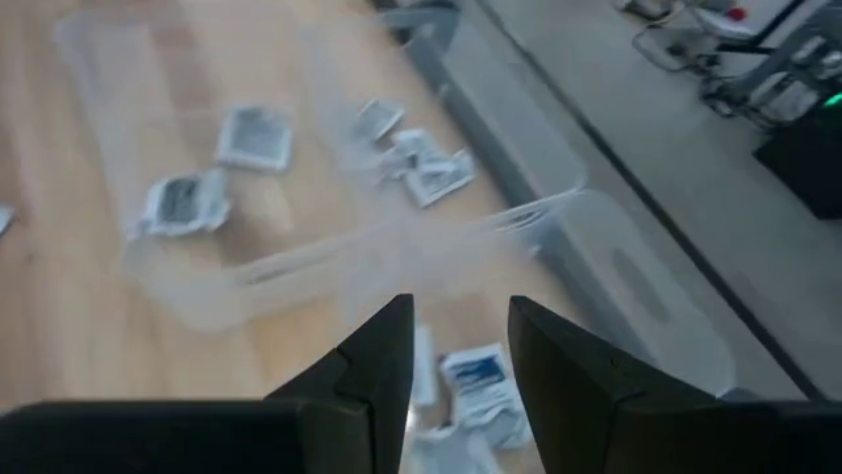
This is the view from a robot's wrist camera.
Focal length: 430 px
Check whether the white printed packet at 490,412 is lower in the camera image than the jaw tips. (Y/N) Y
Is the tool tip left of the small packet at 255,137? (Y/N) N
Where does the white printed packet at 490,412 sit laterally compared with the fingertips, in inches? 1.2 inches right
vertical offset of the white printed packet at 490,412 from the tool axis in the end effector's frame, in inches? 5.1 inches down
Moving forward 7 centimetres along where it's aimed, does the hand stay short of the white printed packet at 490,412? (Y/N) Y
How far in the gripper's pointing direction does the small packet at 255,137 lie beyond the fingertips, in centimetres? 23.4 centimetres
